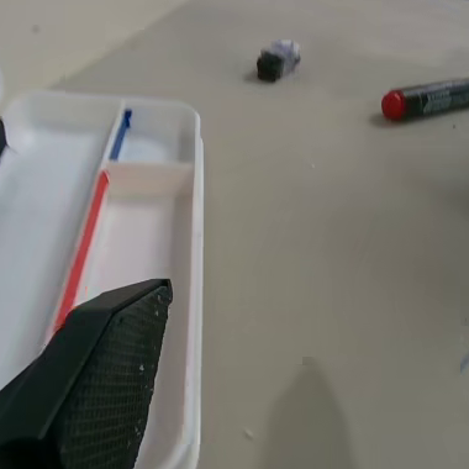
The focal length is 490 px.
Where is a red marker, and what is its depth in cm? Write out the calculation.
Location: (432, 99)
Edges: (443, 81), (448, 110)
Span in pixels = √((448 - 443)² + (110 - 81)²) = 29 px
Actual span ≈ 1.9 cm
Distance = focal length · actual span / span in pixels = 490 · 1.9 / 29 = 32.1 cm
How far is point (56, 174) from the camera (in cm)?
20.7
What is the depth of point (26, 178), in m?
0.202
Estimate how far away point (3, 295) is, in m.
0.155
